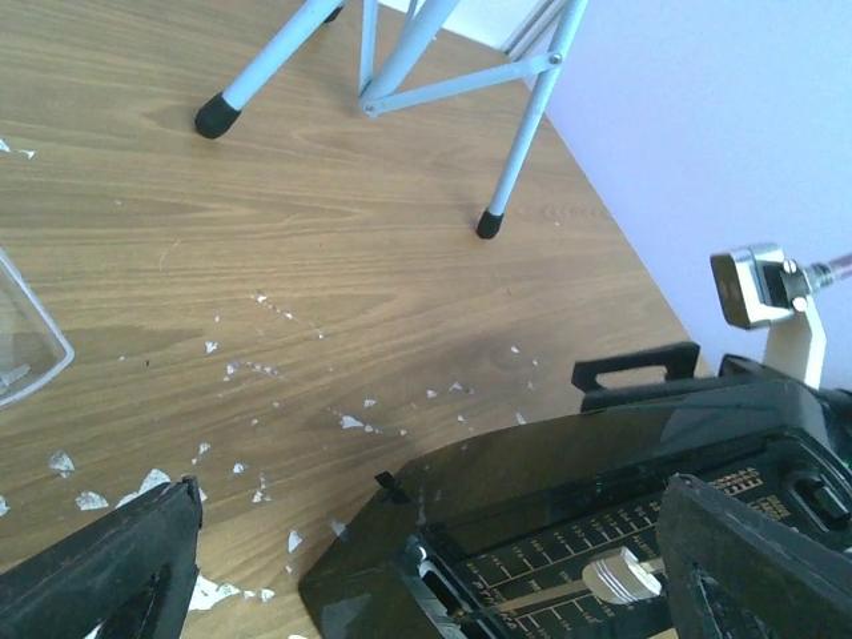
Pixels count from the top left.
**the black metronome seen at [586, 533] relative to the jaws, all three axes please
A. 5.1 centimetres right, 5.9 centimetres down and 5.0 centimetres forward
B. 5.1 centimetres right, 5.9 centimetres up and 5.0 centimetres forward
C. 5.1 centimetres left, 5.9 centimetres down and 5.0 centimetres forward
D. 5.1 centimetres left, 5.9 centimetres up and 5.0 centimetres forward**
A

